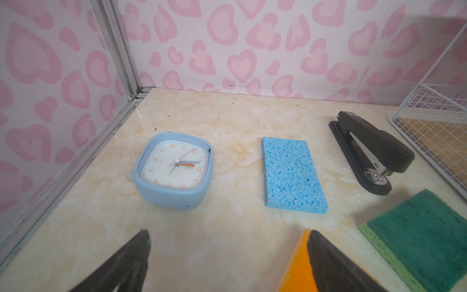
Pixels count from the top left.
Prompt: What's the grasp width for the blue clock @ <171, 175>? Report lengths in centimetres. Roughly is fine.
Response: I'd say 9 centimetres.

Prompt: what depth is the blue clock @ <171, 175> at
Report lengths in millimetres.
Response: It's about 199 millimetres away.

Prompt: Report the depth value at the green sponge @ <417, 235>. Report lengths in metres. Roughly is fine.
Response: About 0.18 metres.

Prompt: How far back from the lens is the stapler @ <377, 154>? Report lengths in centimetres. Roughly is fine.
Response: It's about 23 centimetres away.

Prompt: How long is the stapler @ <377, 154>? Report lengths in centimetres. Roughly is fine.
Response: I'd guess 14 centimetres.

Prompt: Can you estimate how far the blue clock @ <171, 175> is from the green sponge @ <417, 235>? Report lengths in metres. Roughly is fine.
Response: My estimate is 0.29 metres.

